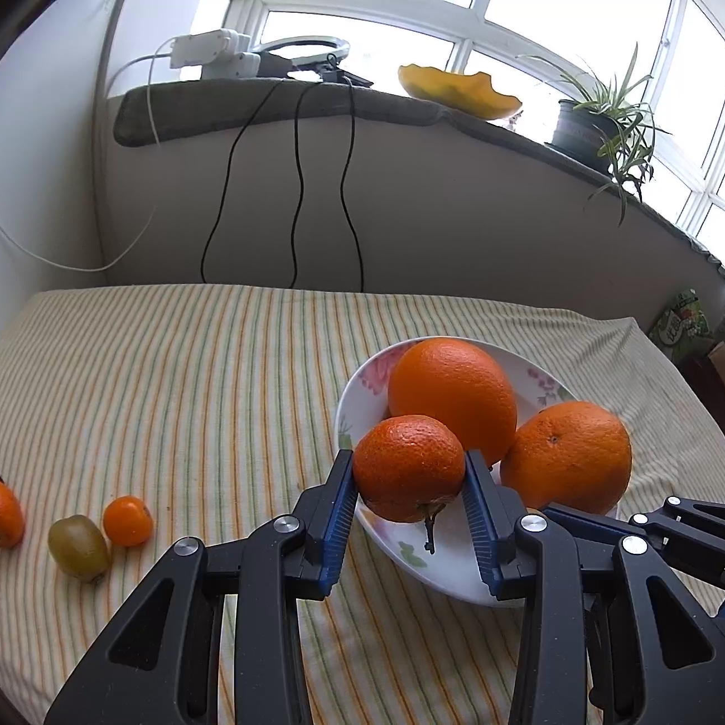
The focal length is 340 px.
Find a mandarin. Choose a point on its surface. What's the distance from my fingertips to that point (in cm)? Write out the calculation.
Where the fingertips would meet: at (409, 459), depth ≈ 13.1 cm
Mandarin: at (409, 466), depth ≈ 9.6 cm
Ahead = object depth − fingertip depth = 9.6 − 13.1 = -3.5 cm
Right of the fingertips ≈ 0.0 cm
Down from the fingertips ≈ -0.7 cm
Distance = √(ahead² + right² + down²) = √((-3.5)² + 0.0² + (-0.7)²) = 3.6 cm
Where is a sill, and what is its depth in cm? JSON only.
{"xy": [283, 106], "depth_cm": 28.5}
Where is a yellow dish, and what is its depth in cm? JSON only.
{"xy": [459, 90], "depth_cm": 32.7}
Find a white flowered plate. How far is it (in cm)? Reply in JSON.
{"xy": [445, 564], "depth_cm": 13.5}
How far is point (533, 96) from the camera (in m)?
0.883
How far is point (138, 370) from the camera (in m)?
0.182
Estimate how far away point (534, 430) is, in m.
0.173
